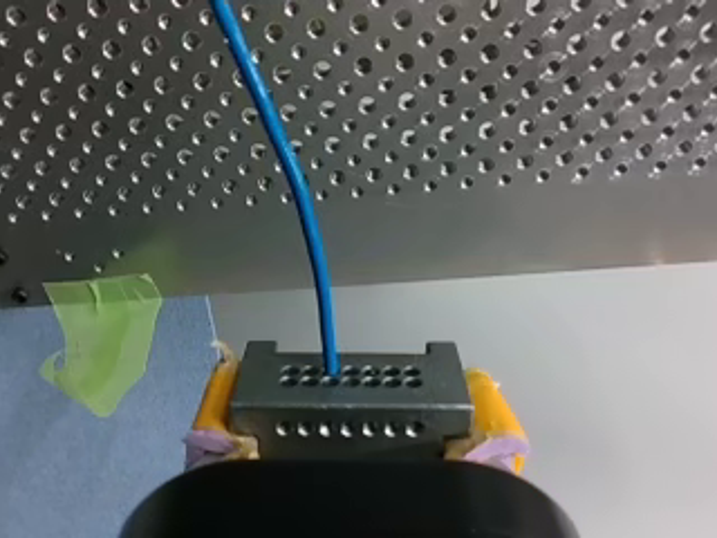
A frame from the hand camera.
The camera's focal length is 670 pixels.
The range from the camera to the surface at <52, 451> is 21.9in.
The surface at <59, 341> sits 20.2in from the camera.
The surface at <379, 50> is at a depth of 12.9in.
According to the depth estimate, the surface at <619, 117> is 13.7in from the camera.
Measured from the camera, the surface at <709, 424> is 24.8in away.
